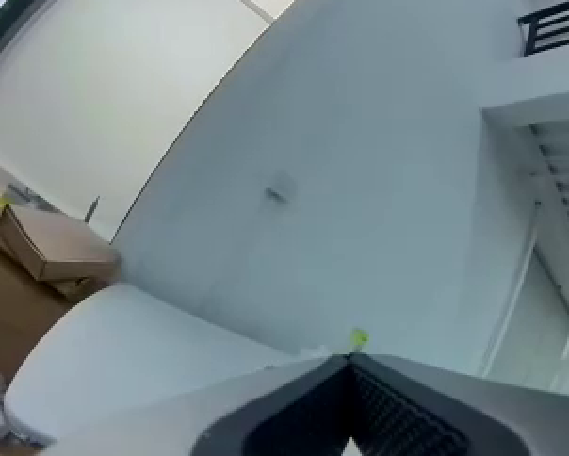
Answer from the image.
The nearer to the camera, of the spot at x=554, y=336 and the spot at x=334, y=76, is the spot at x=334, y=76.
When the spot at x=166, y=157 and the spot at x=115, y=16 are compared by distance to the camera, the closer is the spot at x=166, y=157.
distance from the spot at x=166, y=157 to the spot at x=115, y=16 is roughly 82.6 cm
The range from the camera to the spot at x=349, y=112 is 109.4 cm.
